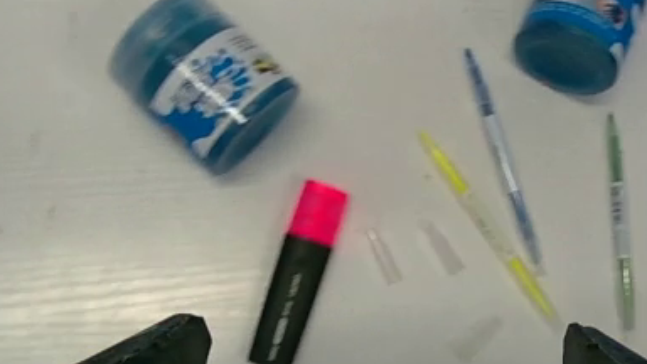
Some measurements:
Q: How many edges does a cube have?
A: Twelve edges
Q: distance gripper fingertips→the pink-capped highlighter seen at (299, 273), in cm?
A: 21
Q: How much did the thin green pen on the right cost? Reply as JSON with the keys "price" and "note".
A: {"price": null, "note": "The photo can't show what the pen cost."}
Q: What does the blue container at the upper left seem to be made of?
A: It seems to be made of plastic.
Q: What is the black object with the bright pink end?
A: It looks like a highlighter or marker pen with a pink cap.
